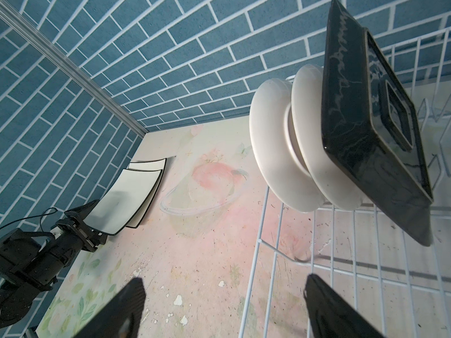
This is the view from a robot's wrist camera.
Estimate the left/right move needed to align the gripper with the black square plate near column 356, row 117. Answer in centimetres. 11 cm right, more or less.
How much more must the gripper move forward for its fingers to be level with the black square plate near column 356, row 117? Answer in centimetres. That'd be 9 cm.
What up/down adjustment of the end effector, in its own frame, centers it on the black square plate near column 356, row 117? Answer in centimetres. It's 6 cm up.
